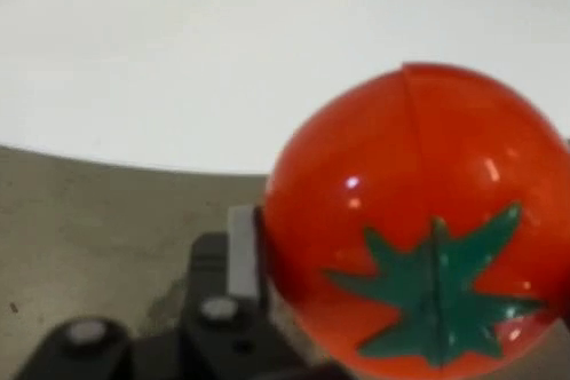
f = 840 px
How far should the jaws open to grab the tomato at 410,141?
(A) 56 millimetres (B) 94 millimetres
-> A
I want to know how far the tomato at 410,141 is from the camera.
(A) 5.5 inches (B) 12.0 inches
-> A
